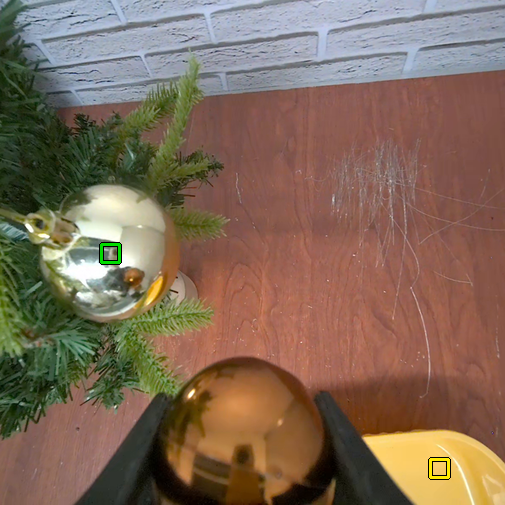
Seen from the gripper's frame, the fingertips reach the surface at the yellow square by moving 197 mm right, 227 mm down and 103 mm forward.
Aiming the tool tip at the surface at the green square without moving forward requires 53 mm left and 38 mm up.
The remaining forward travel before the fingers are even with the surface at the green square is 33 mm.
